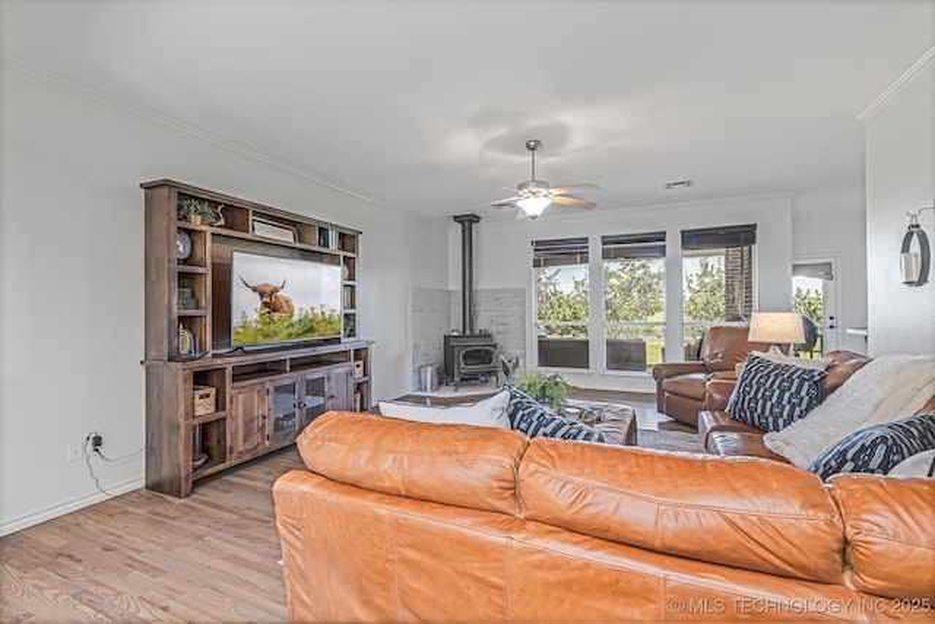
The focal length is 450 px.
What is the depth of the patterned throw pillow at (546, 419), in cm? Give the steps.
Edge pixels: (504, 389), (605, 441)
Real size ≈ 40.5 cm
Size in pixels = sqrt((605 - 504)^2 + (441 - 389)^2) = 114 px
Depth = focal length * real size / size in pixels = 450 * 40.5 / 114 = 159.9 cm
